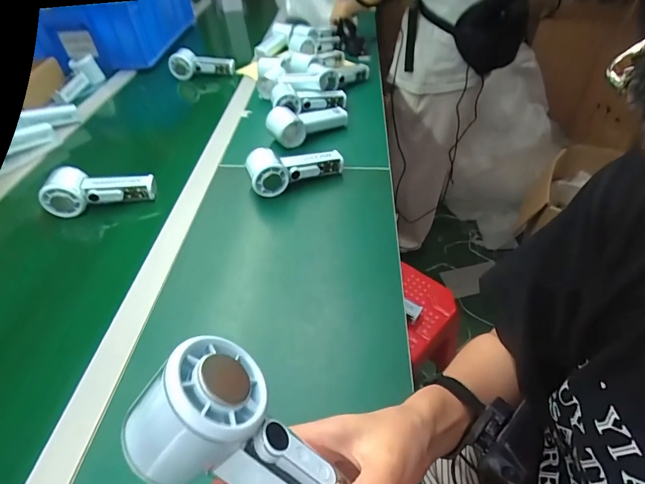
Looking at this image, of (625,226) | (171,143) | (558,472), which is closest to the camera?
(625,226)

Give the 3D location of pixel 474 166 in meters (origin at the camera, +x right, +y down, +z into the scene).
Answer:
(0.520, -0.256, 1.279)

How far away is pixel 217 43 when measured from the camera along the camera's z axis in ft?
5.806

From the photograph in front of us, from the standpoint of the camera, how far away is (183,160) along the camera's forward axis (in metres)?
1.227

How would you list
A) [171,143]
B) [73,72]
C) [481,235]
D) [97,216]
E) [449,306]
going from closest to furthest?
[97,216] < [449,306] < [73,72] < [171,143] < [481,235]

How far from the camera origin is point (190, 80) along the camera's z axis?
1036 mm

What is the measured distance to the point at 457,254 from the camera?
1.526 meters

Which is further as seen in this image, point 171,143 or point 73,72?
point 171,143

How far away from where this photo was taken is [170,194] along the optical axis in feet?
4.294

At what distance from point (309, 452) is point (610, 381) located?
207 mm

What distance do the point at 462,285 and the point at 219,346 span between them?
135.3 cm

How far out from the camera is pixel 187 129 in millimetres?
1144

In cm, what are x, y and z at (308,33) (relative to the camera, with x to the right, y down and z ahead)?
(-3.7, -56.0, 100.6)

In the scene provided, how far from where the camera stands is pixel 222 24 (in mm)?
1650

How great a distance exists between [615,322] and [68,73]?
1.200 metres

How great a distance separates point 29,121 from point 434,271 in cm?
131.1

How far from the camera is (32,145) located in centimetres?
75.6

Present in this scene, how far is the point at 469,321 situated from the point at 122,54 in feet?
4.516

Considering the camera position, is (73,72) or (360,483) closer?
(360,483)

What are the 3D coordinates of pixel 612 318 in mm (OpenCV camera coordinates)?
(186, 49, 240)

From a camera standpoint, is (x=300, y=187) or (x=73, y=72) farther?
(x=73, y=72)

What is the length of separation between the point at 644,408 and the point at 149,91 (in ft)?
3.940

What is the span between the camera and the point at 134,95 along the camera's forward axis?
107.1 centimetres
